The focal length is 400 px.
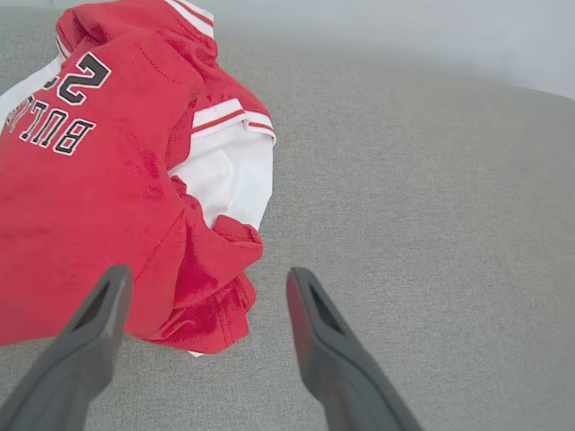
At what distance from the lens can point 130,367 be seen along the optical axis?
0.25 m

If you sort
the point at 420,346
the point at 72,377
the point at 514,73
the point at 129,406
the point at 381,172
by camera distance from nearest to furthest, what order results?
the point at 72,377
the point at 129,406
the point at 420,346
the point at 381,172
the point at 514,73

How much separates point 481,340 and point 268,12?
0.47 m

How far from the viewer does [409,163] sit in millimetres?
452

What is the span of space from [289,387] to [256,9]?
0.48m

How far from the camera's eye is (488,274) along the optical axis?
41.5cm

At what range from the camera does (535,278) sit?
439mm

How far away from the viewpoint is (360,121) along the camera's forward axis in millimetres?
457

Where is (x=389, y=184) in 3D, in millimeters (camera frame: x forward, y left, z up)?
(422, -98, 29)

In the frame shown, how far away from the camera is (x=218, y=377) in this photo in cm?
26.6

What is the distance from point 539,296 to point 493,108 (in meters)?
0.27

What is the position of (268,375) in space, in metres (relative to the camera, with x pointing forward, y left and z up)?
(0.281, 0.014, -0.118)

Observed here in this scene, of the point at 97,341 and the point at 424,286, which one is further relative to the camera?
the point at 424,286

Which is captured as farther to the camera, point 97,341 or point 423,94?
point 423,94

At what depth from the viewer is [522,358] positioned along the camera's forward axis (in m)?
0.38

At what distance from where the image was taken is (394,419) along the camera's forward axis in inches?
2.63

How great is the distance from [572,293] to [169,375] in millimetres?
424

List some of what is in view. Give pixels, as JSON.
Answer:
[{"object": "red clothing", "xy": [85, 198]}]
